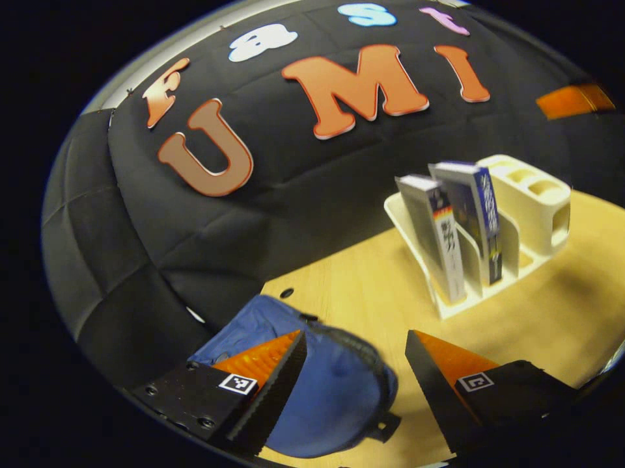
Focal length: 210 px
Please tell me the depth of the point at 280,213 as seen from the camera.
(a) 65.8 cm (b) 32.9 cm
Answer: (a)
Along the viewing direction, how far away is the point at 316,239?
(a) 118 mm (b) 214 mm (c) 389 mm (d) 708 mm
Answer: (d)
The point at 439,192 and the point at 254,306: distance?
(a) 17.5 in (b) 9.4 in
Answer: (a)
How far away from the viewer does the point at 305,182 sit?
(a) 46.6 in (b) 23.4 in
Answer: (b)
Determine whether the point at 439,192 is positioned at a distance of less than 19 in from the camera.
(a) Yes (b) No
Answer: (a)
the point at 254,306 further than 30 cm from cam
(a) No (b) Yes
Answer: (b)
